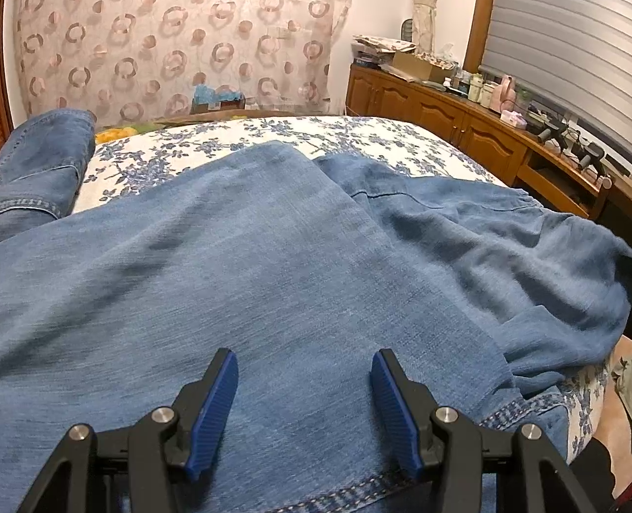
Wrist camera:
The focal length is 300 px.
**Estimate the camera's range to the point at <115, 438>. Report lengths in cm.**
Close to 5.8 cm.

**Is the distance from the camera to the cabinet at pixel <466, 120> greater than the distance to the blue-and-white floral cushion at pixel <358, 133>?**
Yep.

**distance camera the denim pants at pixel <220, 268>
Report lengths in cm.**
That's 14.5 cm.

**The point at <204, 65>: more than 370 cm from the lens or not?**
Nope.

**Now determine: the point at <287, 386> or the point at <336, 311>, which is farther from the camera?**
The point at <336, 311> sits farther back.

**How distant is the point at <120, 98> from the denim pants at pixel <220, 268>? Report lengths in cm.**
Close to 206.1 cm.

